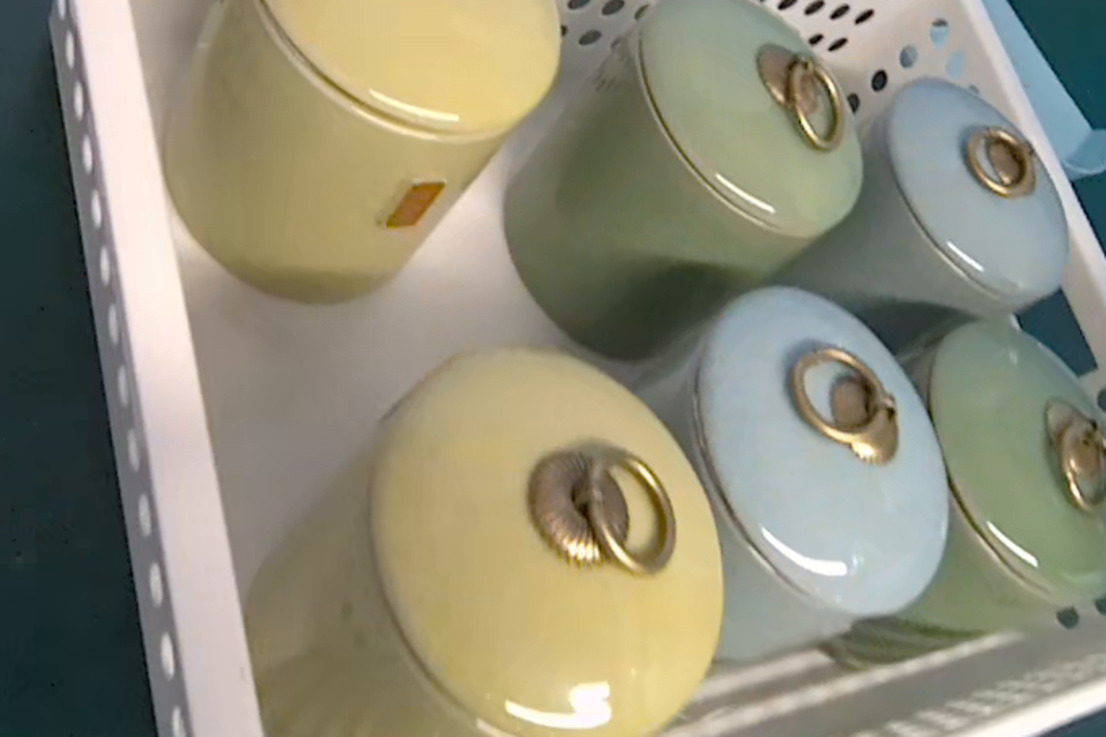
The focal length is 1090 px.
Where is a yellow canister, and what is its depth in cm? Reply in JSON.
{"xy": [377, 44], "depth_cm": 23.5}
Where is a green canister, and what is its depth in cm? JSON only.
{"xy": [691, 174], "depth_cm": 28.6}
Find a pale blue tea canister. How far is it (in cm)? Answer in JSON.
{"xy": [788, 403], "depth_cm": 24.8}
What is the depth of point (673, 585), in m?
0.21
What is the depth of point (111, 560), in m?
0.25
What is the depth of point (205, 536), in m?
0.18
